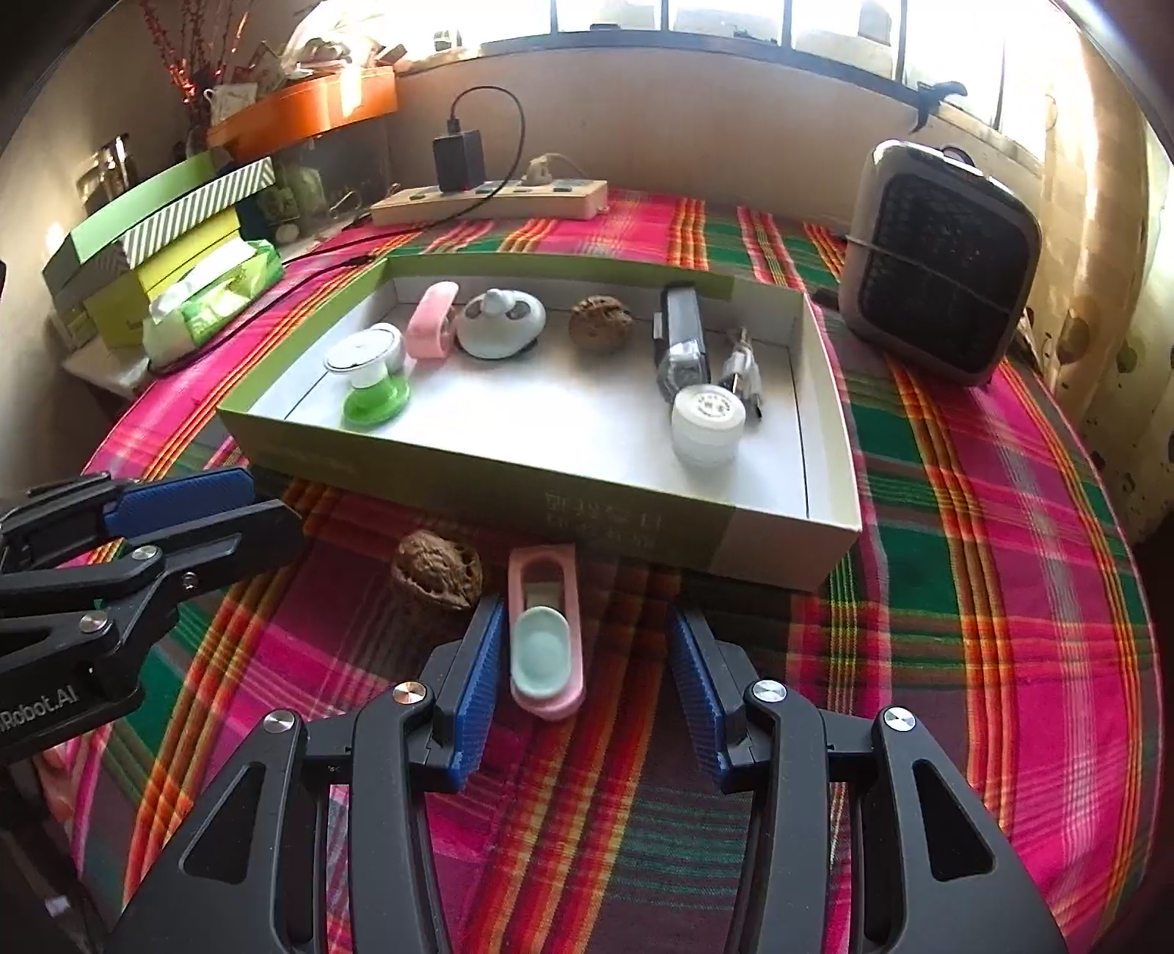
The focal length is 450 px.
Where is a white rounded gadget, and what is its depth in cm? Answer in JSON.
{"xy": [706, 415], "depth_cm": 15.6}
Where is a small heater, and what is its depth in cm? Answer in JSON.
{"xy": [910, 279], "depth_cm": 18.1}
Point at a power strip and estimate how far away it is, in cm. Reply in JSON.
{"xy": [564, 197], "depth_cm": 34.8}
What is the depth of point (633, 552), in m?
0.14
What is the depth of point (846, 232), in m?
0.37
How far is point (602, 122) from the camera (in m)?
0.41
